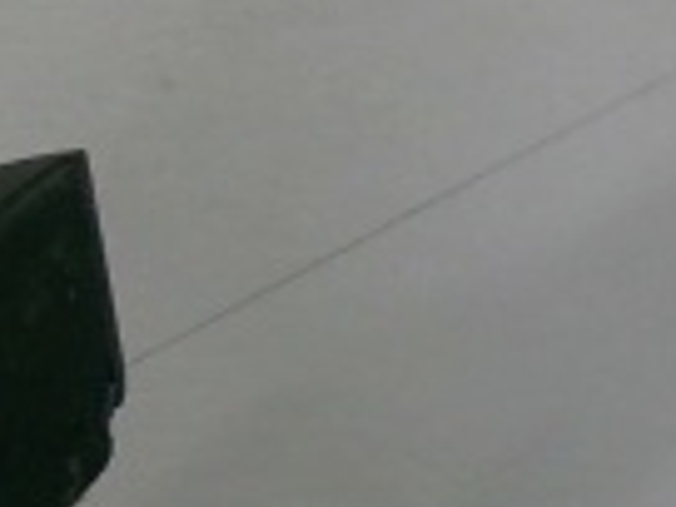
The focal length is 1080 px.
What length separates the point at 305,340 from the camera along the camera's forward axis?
0.17m

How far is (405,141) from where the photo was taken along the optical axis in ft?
0.62

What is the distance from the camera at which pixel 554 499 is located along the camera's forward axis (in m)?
0.16

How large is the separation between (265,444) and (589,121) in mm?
78

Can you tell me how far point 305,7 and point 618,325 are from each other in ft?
0.26

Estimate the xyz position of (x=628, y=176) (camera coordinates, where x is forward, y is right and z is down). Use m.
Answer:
(0.184, 0.051, -0.014)

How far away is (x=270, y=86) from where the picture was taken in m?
0.19

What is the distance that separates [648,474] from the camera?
0.536 ft

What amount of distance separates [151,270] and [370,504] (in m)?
0.05

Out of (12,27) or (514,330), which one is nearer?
(514,330)

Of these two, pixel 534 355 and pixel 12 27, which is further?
pixel 12 27

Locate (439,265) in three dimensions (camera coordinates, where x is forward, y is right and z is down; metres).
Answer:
(0.179, 0.017, 0.002)

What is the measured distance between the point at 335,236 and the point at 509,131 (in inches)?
1.40

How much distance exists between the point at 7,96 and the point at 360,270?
2.60 inches

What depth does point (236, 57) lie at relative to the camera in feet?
0.65

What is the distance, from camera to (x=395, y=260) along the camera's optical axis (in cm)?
18.0

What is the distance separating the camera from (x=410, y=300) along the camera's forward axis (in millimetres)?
177

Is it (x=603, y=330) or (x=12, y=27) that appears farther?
(x=12, y=27)

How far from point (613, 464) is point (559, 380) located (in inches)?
0.63

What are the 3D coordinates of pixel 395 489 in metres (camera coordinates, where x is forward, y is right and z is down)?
(0.165, 0.009, 0.036)

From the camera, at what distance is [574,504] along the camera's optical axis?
162 mm
